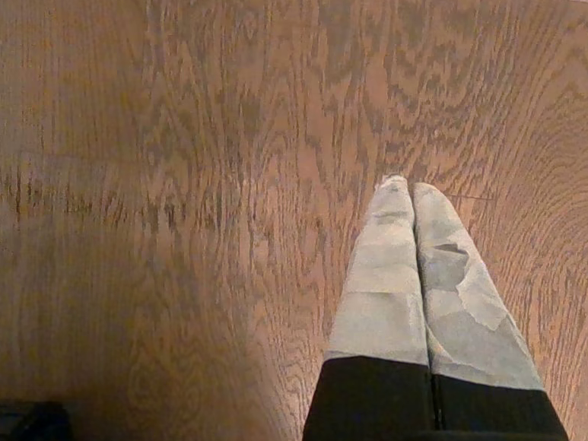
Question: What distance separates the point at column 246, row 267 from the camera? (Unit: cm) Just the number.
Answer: 56.8

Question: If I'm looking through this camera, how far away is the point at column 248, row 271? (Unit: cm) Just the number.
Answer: 56.9

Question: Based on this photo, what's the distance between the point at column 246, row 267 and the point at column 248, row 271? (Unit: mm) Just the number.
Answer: 5

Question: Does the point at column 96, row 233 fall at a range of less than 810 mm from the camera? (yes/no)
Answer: Yes

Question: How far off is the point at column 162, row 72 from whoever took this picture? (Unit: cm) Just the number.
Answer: 55.0

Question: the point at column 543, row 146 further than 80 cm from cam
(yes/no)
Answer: No

